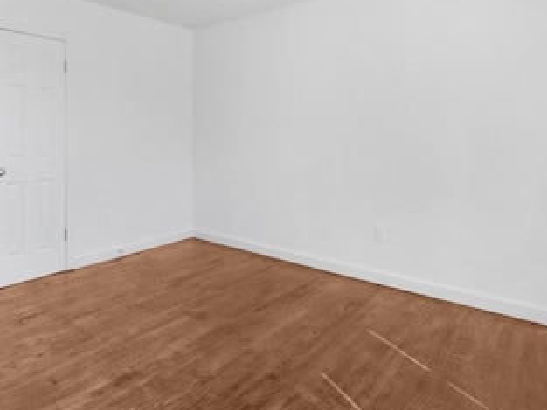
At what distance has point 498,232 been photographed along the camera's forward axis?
337cm

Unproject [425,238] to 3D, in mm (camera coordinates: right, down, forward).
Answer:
(1144, 214, 3654)

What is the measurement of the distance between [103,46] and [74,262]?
2174 mm

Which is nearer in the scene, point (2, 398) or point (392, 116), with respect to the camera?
point (2, 398)

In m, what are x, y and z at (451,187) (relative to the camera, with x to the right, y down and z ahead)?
(1.31, -0.18, 3.50)

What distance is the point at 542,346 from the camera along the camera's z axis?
3.00 meters

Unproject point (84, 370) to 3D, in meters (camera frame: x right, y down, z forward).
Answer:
(-1.04, 0.88, 2.23)

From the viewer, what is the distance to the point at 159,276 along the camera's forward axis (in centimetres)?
370

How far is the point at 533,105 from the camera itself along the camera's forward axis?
310 cm

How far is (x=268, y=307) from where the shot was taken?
10.6 ft

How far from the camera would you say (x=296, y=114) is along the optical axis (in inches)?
163

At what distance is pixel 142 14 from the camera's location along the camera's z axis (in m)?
4.02

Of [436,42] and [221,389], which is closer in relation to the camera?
[221,389]

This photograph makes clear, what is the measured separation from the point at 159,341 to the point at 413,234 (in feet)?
7.22

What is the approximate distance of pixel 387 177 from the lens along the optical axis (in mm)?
3754

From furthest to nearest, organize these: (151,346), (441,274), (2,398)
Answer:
(441,274), (151,346), (2,398)

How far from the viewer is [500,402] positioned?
238 cm

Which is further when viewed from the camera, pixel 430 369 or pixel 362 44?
pixel 362 44

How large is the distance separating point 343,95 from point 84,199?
267 centimetres

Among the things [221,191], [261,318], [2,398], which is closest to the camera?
[2,398]

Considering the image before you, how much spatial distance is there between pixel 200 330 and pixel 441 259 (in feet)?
6.50

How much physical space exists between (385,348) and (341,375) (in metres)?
0.47

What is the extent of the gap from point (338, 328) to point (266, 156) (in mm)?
1990
